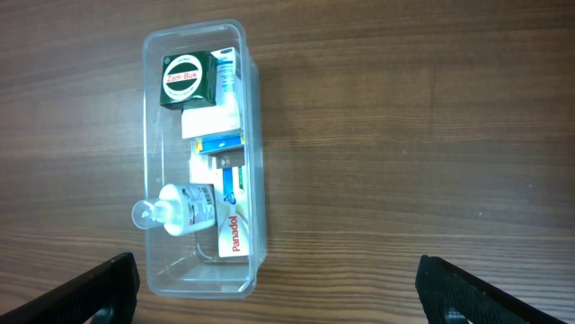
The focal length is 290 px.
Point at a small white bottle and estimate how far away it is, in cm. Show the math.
Location: (182, 211)
Edges: (172, 184), (174, 235)
Size in the image = √((174 − 172)² + (235 − 184)²) = 51 px
True size ≈ 5.8 cm
Depth = focal length × true size ÷ size in the image = 290 × 5.8 ÷ 51 = 33.0 cm
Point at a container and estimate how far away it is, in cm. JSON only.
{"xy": [189, 273], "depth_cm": 38.7}
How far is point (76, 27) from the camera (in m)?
0.50
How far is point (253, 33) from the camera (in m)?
0.44
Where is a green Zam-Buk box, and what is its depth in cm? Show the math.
Location: (190, 67)
Edges: (188, 53), (188, 107)
Size in the image = 107 − 53 = 54 px
True size ≈ 6.4 cm
Depth = focal length × true size ÷ size in the image = 290 × 6.4 ÷ 54 = 34.4 cm
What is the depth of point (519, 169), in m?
0.36
